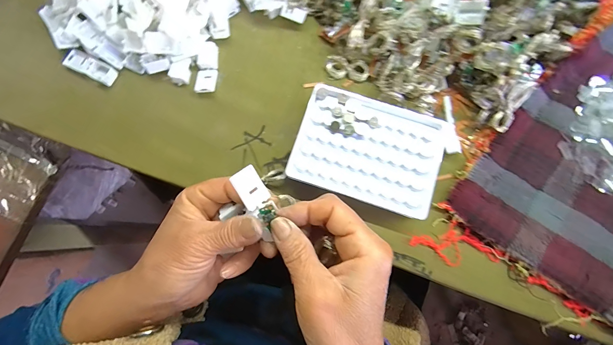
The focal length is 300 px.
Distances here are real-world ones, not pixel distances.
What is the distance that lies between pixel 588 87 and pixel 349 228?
0.955 ft

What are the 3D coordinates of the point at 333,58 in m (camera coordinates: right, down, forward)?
(0.028, -0.118, 0.306)

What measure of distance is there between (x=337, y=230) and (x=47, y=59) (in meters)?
0.352

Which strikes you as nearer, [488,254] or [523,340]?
[488,254]

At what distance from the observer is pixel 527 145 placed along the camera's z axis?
28.2 centimetres

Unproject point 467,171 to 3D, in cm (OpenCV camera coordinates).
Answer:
(15.4, -0.1, 28.2)

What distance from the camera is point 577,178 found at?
27.8 centimetres

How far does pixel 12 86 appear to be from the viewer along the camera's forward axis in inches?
12.19

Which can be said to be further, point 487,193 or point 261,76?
point 261,76

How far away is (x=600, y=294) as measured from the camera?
10.12 inches

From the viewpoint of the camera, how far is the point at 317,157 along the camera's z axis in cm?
27.4

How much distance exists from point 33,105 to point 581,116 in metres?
0.551

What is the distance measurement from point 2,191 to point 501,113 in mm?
544

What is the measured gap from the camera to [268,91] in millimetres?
309

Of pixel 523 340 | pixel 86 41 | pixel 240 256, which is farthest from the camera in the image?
pixel 523 340

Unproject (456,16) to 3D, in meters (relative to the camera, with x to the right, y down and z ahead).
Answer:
(0.146, -0.151, 0.287)

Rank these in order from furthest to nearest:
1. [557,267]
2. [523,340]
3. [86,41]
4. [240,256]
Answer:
[523,340]
[86,41]
[557,267]
[240,256]

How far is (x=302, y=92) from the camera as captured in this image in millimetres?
308

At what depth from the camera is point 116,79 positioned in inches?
12.24

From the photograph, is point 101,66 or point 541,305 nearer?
point 541,305

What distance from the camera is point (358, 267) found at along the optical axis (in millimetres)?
179

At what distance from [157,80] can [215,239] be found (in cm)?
19.9

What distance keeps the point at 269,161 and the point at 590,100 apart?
31.9cm
